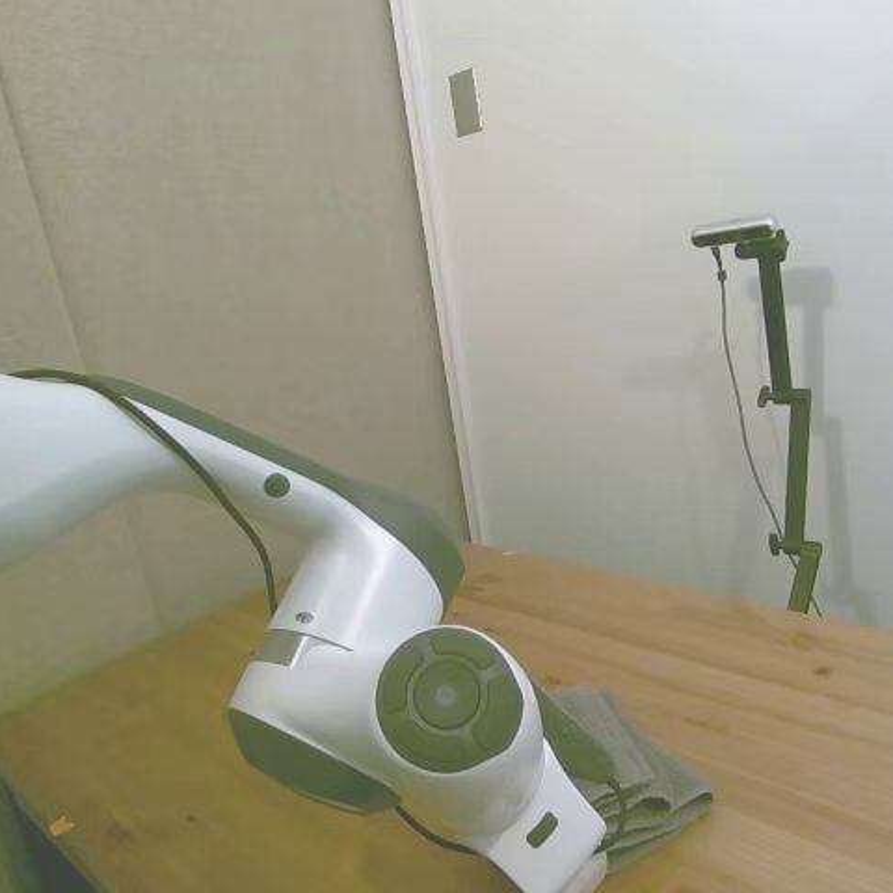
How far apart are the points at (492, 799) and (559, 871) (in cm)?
10.8
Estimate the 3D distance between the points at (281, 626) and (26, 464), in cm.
15.7
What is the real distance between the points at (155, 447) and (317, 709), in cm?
15.9
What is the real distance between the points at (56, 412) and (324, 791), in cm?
23.3
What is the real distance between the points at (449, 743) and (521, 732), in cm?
3.9
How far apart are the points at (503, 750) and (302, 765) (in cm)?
11.0
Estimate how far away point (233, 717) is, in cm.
39.8
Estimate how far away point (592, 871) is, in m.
0.467
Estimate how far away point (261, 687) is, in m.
0.392
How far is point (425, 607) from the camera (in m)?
0.439
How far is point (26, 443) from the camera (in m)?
0.328
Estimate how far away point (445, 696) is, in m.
0.350
